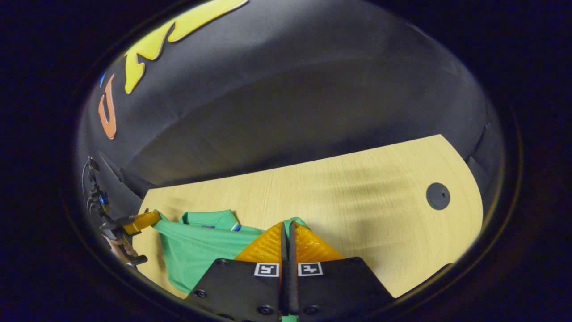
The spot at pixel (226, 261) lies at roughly 6.1cm from the camera.
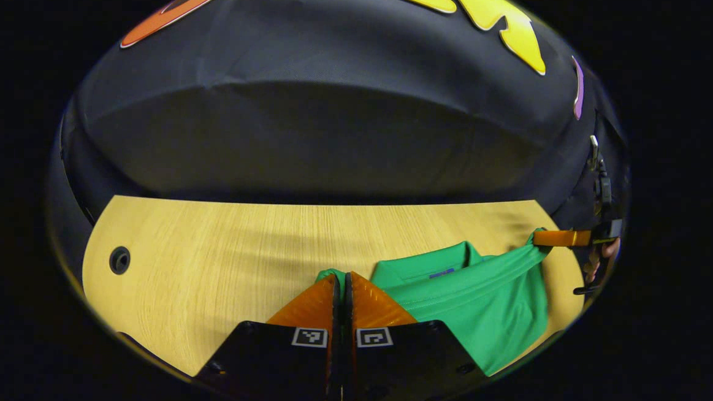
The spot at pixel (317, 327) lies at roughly 7.4cm from the camera.
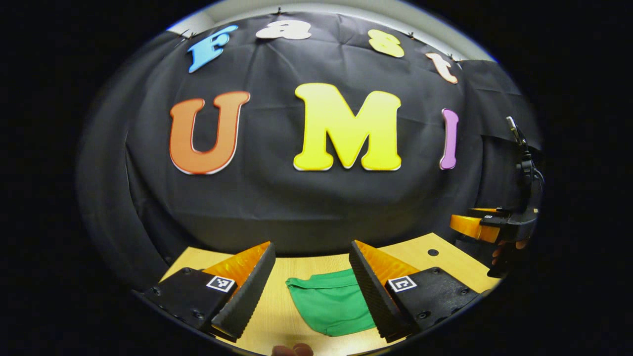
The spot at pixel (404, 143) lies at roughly 43.5cm from the camera.
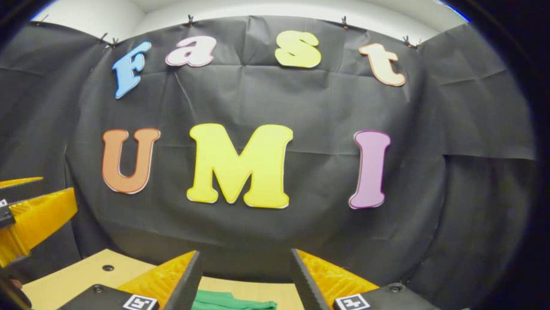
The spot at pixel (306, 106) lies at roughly 70.7cm from the camera.
